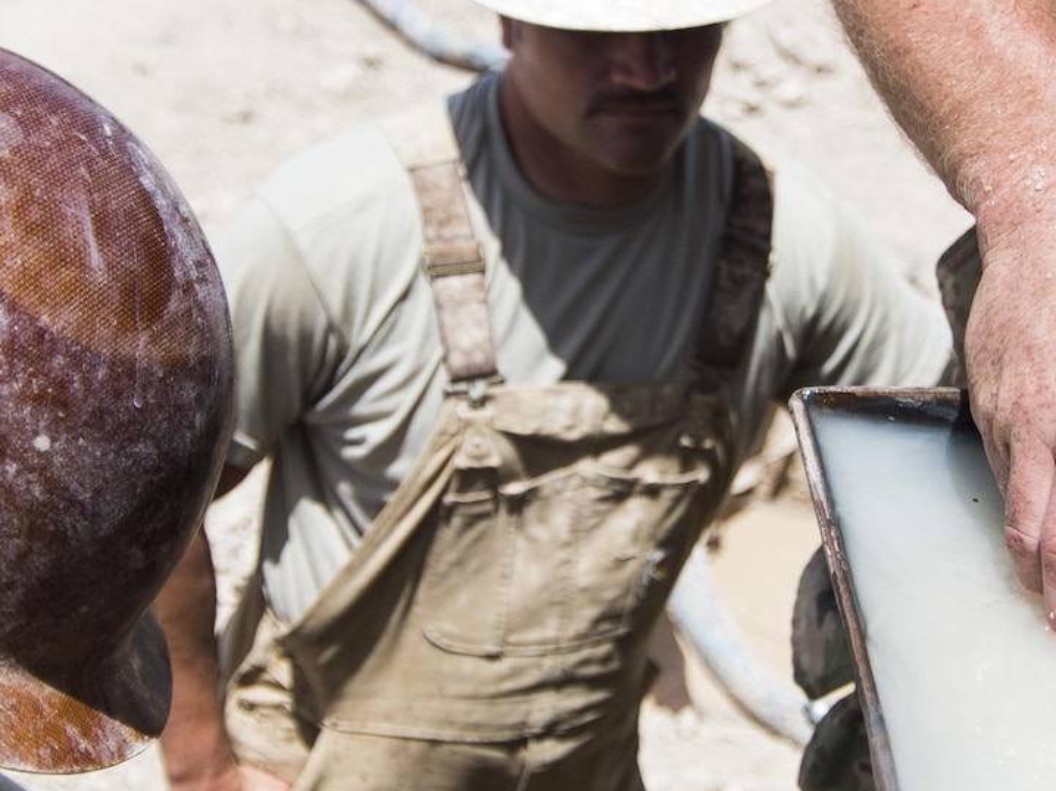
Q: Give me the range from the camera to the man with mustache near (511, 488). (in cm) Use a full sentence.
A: The man with mustache near (511, 488) sits 192.9 centimetres from the camera.
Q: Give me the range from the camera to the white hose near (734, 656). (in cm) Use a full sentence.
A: The white hose near (734, 656) sits 272.5 centimetres from the camera.
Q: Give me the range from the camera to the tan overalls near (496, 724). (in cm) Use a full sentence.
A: The tan overalls near (496, 724) sits 196.7 centimetres from the camera.
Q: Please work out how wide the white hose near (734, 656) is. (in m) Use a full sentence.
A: The white hose near (734, 656) is approximately 0.052 metres in width.
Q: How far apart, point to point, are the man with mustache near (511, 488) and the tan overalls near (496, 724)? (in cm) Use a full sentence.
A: As the crow flies, the man with mustache near (511, 488) to the tan overalls near (496, 724) is 19.3 centimetres.
